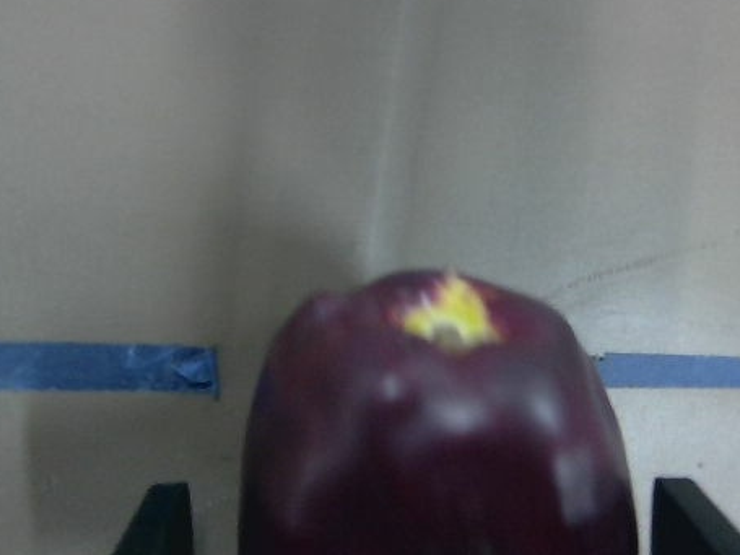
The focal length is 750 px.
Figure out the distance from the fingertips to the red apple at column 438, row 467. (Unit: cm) 2 cm
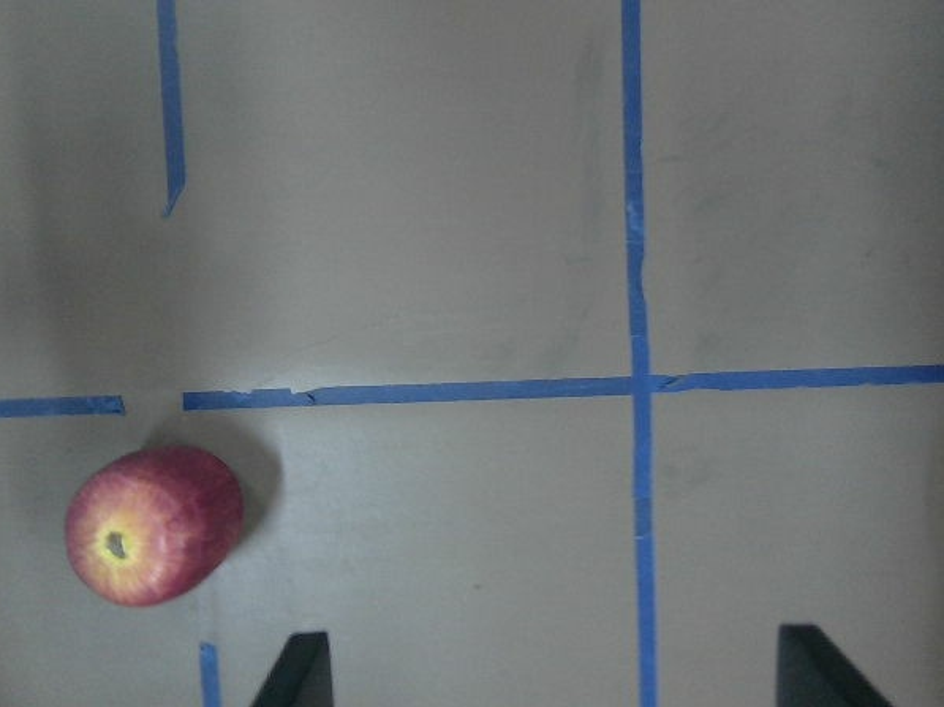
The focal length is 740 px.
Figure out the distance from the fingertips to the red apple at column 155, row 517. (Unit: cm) 25 cm
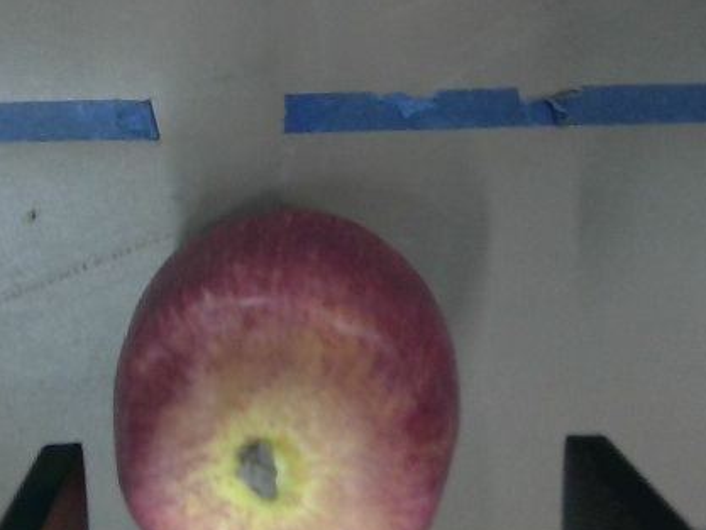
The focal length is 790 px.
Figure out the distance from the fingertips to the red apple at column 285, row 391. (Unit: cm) 2 cm
